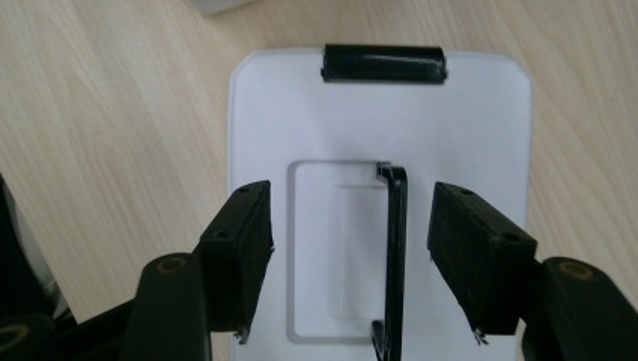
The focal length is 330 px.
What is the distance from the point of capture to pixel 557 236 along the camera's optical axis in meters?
0.222

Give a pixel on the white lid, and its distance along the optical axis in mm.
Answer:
(465, 119), 211 mm

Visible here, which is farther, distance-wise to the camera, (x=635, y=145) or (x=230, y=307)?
(x=635, y=145)

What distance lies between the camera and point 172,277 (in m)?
0.061

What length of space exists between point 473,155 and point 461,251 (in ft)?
0.489

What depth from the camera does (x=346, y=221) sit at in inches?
8.39

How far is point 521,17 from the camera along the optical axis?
0.208 m

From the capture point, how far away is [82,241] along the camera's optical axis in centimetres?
21.7

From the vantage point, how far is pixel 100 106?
0.689ft

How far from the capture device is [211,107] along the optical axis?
211 mm

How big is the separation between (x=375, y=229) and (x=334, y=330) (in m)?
0.072

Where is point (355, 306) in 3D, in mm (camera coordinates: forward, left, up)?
(216, -25, -83)

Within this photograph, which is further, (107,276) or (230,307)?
(107,276)

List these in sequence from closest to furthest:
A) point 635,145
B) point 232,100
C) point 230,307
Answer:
point 230,307
point 232,100
point 635,145

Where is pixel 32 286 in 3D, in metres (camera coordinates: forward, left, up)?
(0.308, 0.271, -0.101)

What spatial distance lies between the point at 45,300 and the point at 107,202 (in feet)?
0.658

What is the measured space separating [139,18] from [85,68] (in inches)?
1.86

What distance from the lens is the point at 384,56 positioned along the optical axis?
7.10 inches
